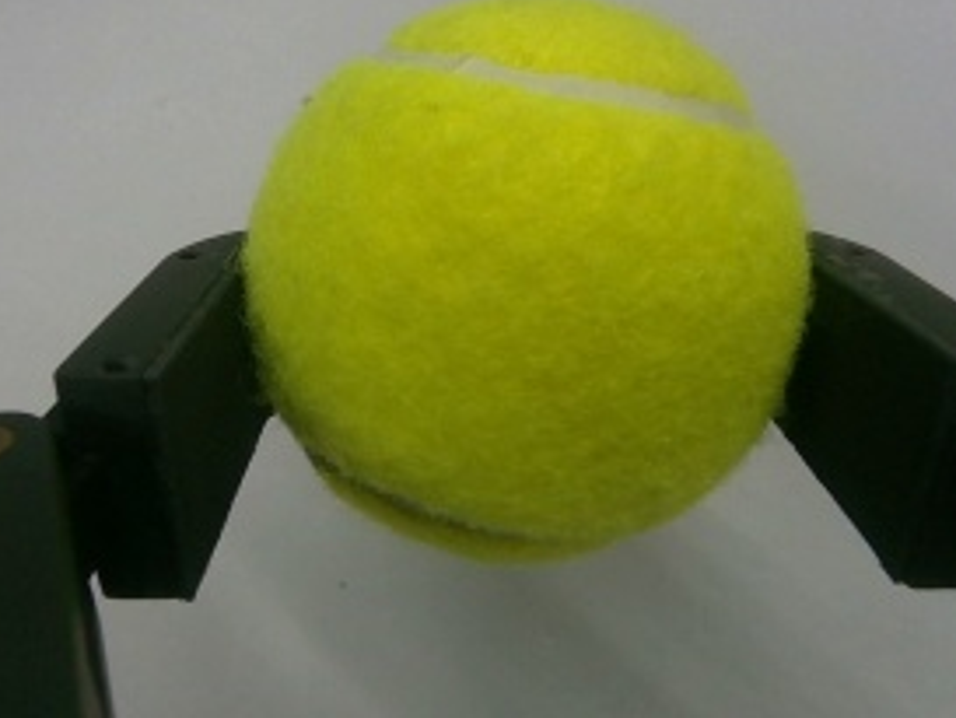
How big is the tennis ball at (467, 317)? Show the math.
Physical size ~ 6.0 cm
Edge pixels: (296, 432), (754, 127)
Apparent size = sqrt((754 - 296)**2 + (432 - 127)**2) = 550 px
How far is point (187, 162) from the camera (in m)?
0.20
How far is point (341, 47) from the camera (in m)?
0.22
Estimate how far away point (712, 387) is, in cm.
7.8
